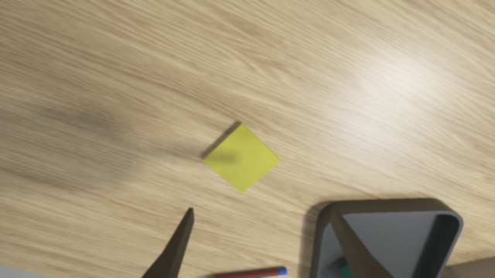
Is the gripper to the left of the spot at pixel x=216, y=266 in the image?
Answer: no
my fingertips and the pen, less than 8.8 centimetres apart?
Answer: no
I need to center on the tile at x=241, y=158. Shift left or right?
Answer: left
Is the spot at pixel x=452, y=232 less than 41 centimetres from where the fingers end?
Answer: yes
